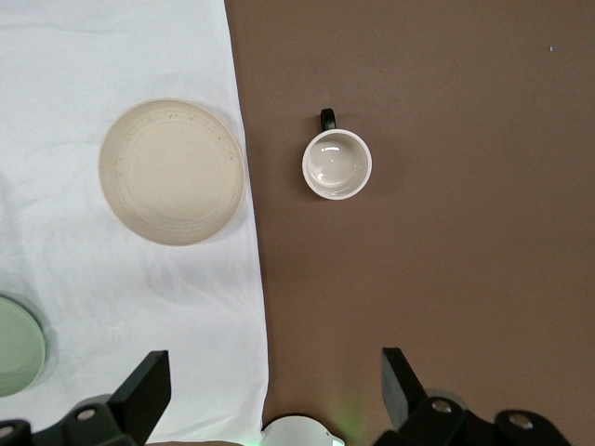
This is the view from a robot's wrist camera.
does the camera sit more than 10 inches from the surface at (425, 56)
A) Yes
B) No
A

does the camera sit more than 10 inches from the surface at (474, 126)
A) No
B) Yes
B

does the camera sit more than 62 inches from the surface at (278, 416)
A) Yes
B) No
B

